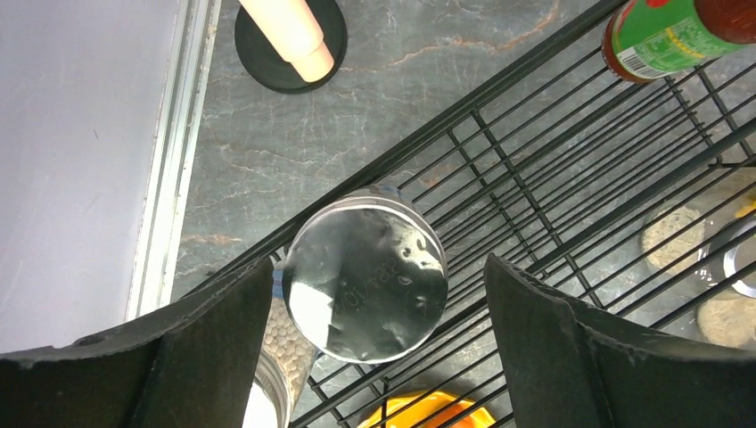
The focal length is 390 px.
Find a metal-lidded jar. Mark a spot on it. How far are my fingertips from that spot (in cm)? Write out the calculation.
Where the fingertips would meet: at (378, 264), depth ≈ 14.9 cm
Metal-lidded jar: at (365, 285), depth ≈ 12.8 cm
Ahead = object depth - fingertip depth = 12.8 - 14.9 = -2.1 cm
Right of the fingertips ≈ -0.4 cm
Down from the fingertips ≈ 0.4 cm
Total distance = √(ahead² + right² + down²) = √((-2.1)² + (-0.4)² + 0.4²) = 2.2 cm
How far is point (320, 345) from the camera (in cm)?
13.1
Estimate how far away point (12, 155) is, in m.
0.292
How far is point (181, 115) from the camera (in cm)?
42.3
